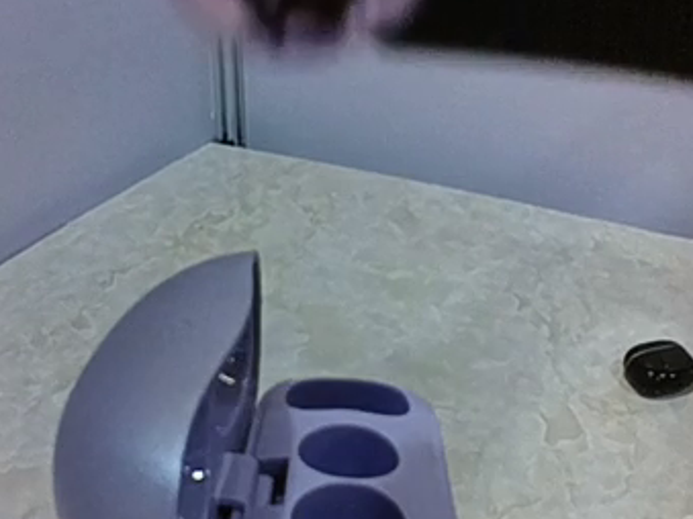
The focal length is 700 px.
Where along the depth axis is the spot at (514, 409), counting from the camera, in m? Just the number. 0.452
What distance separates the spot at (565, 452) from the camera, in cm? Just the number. 41.5
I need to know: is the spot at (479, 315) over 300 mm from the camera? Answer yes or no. Yes
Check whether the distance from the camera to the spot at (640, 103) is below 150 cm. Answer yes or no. Yes
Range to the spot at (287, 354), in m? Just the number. 0.504
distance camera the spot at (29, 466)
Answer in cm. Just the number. 39.2
